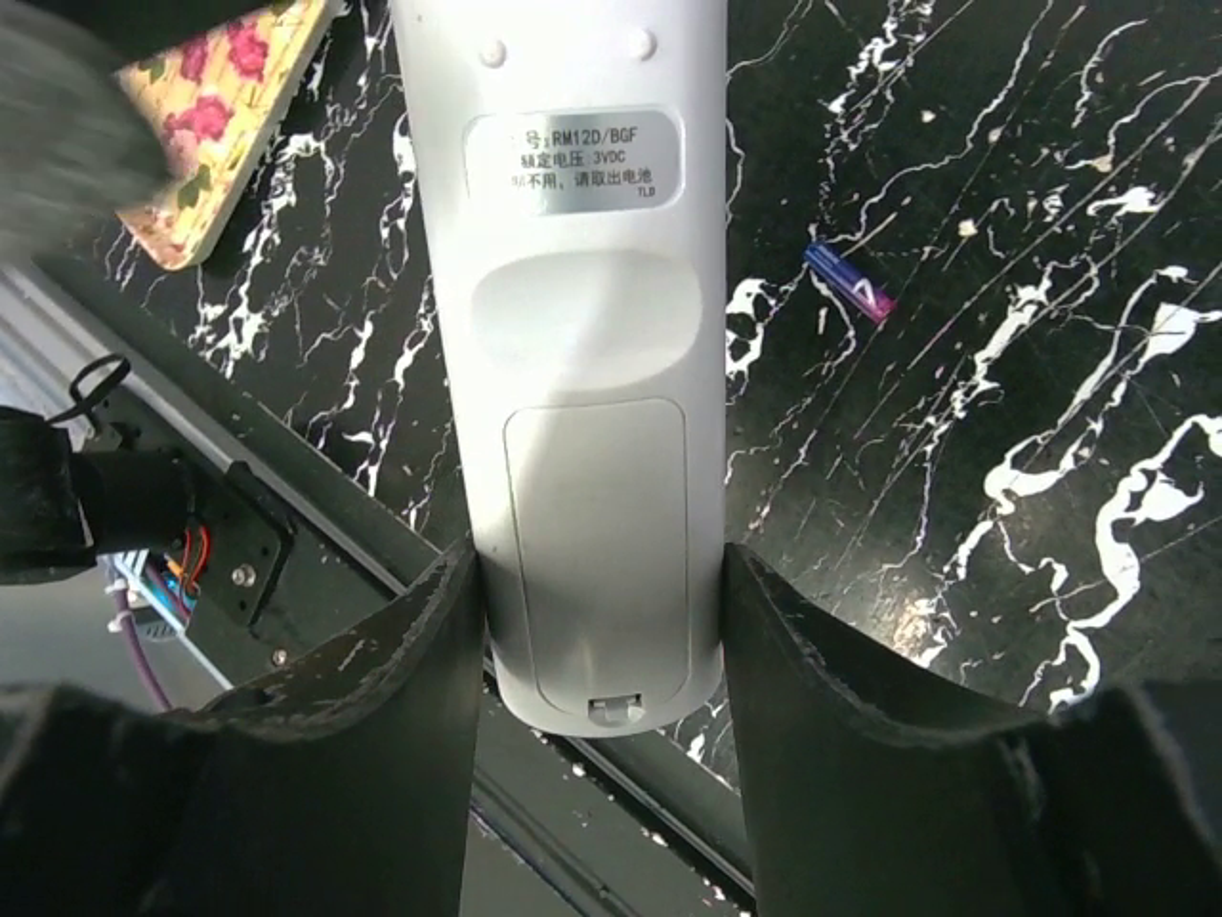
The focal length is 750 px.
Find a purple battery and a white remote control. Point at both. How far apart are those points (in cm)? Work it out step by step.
Purple battery: pixel (821, 256), depth ≈ 30.7 cm
White remote control: pixel (566, 119), depth ≈ 9.5 cm
Offset in the image plane ≈ 10.0 cm
Depth offset = 30.7 - 9.5 = 21.2 cm
Distance = √(offset in the image plane² + depth offset²) = √(10.0² + 21.2²) = 23.4 cm
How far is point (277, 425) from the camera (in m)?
0.457
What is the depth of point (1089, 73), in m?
0.274
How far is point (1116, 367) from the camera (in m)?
0.273
